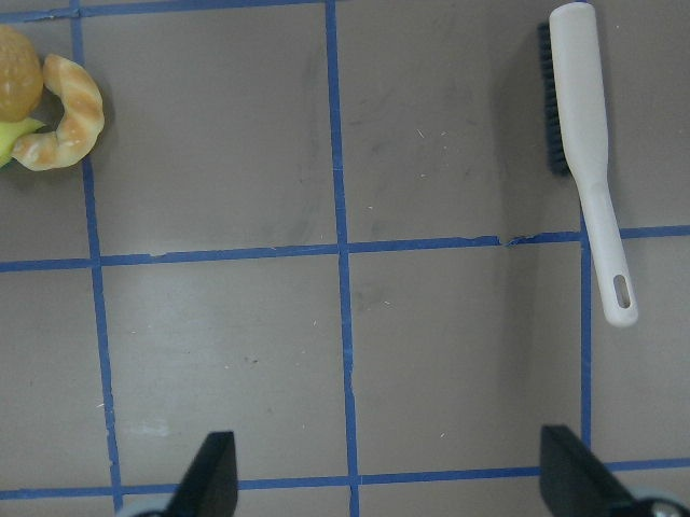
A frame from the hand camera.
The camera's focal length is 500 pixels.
what is distance of the point at 188,284 to the camera
[millimeters]

~493 mm

In three-dimensional space, how far apart are the point at 70,166 and the point at 86,439? [millimeters]

~277 mm

How far into the scene is the point at 72,306, counting from the camera? [millimeters]

~496 mm

How far does the point at 70,166 lie from the point of view of this shot? [millimeters]

~486 mm

So how far away from us is the point at 86,439 in this picture? [millimeters]

~510 mm

Give an estimate of the distance between the point at 196,413 and the point at 400,44. [millimeters]

~412 mm

